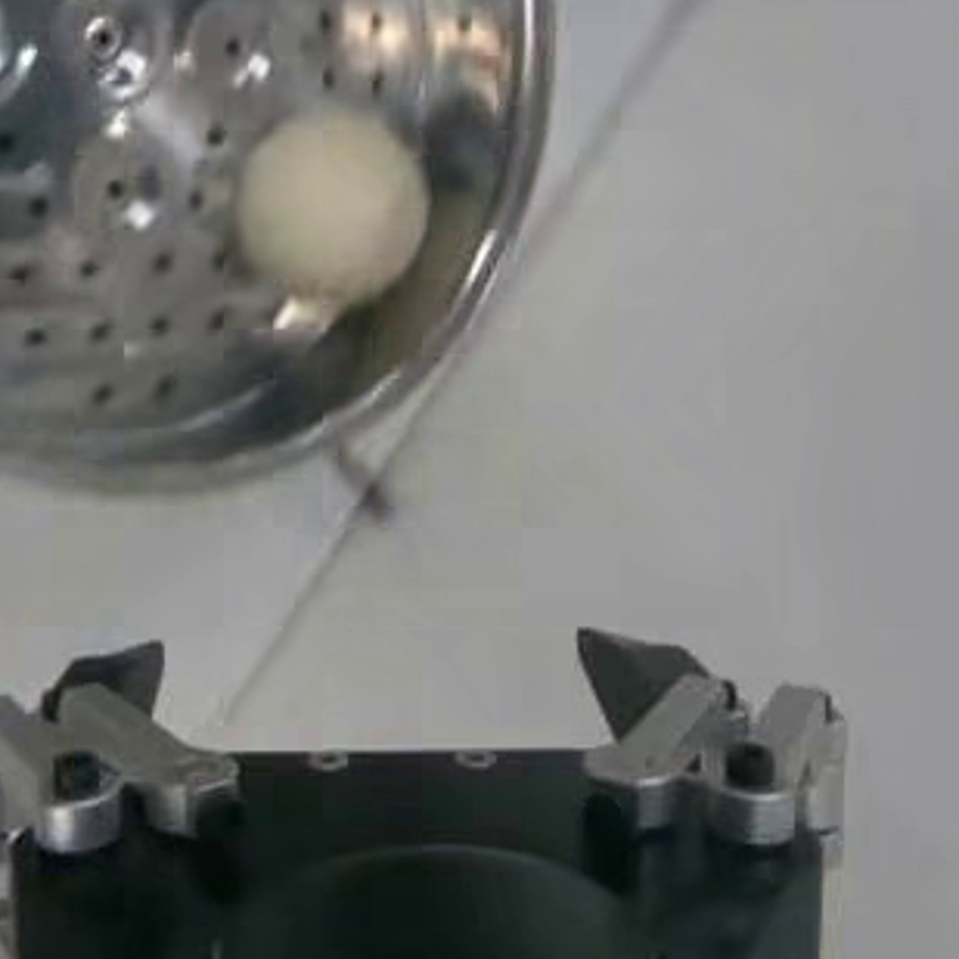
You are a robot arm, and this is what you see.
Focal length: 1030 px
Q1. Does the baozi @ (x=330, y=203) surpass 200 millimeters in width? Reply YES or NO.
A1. NO

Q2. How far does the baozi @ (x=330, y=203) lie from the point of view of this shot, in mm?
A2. 368 millimeters.

